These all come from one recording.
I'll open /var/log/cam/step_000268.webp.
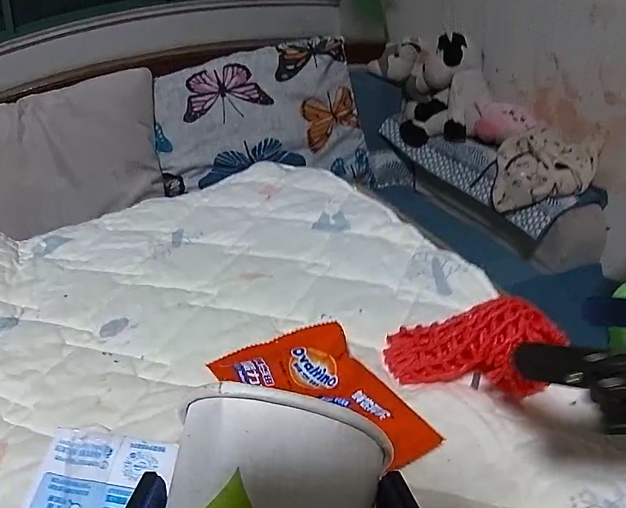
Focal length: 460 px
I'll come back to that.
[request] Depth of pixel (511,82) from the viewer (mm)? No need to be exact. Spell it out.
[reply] one thousand one hundred eighty-nine millimetres
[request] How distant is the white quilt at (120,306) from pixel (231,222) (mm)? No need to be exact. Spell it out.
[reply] one hundred fifty-seven millimetres
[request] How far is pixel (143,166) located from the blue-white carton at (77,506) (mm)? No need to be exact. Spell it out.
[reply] nine hundred seventy-four millimetres
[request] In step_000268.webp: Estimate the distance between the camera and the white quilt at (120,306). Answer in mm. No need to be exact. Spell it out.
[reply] three hundred twenty-seven millimetres
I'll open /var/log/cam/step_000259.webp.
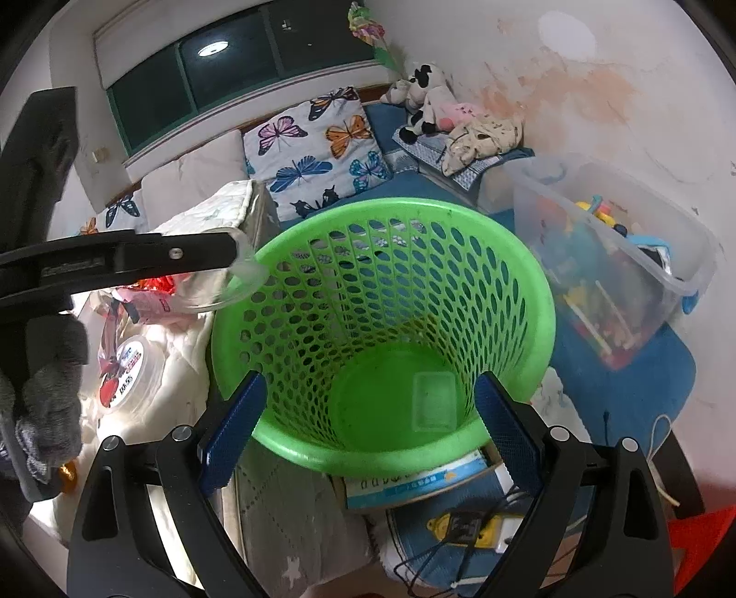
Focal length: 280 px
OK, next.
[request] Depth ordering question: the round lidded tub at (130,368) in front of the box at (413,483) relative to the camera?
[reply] yes
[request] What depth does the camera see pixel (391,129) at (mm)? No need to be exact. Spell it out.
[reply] one thousand one hundred sixty-two millimetres
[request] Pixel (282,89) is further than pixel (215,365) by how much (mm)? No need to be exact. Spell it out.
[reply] one thousand two hundred seventy-eight millimetres
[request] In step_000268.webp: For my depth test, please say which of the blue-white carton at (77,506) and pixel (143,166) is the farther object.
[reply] pixel (143,166)
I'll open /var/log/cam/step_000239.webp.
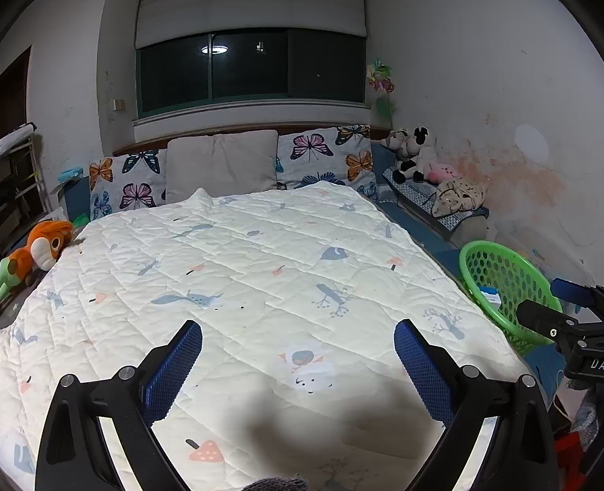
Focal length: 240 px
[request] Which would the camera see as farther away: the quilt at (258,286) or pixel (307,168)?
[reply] pixel (307,168)
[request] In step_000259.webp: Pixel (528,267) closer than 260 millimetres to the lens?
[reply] yes
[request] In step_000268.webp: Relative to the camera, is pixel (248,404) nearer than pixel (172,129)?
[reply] yes
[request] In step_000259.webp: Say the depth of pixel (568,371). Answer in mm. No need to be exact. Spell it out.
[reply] three hundred ninety-two millimetres
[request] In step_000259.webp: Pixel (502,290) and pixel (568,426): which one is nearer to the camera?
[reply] pixel (502,290)
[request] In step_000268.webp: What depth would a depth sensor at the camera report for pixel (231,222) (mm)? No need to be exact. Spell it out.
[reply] four hundred fifty-two millimetres
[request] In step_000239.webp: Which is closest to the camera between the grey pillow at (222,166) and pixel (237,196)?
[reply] pixel (237,196)
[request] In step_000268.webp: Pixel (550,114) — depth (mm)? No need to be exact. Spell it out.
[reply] one thousand ninety-seven millimetres
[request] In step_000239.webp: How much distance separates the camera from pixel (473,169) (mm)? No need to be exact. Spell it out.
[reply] nine hundred eighty-five millimetres
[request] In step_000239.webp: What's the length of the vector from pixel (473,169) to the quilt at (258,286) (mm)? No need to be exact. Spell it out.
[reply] one thousand two hundred forty-seven millimetres
